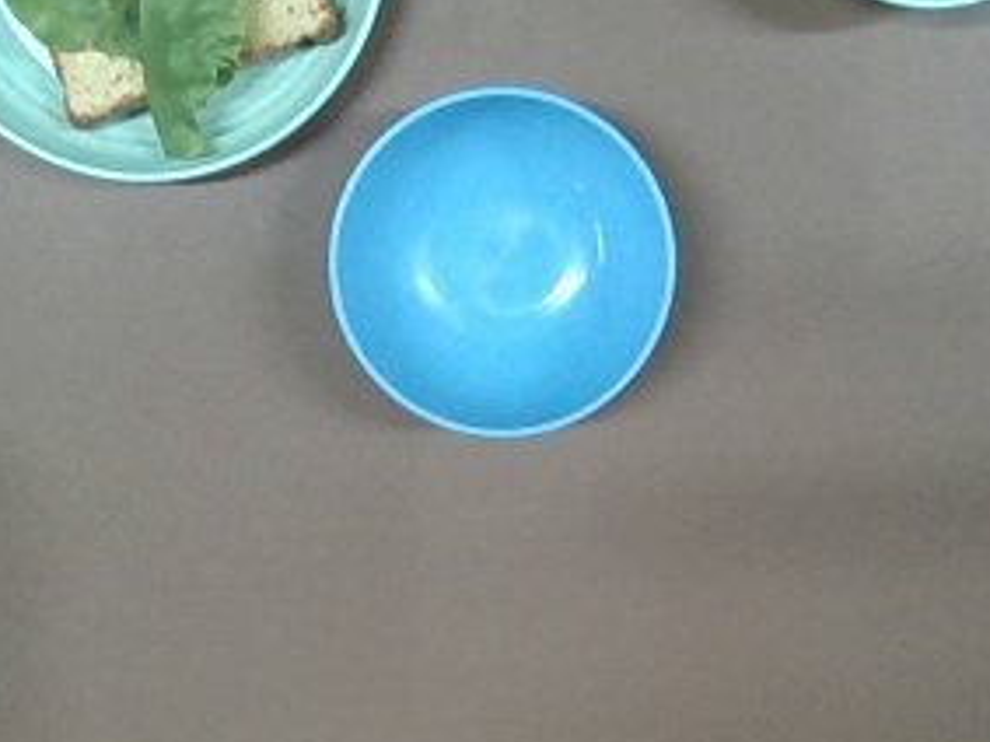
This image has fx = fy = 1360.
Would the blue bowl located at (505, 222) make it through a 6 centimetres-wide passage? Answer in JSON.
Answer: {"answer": false}
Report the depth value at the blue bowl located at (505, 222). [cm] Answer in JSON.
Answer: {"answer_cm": 56.5}
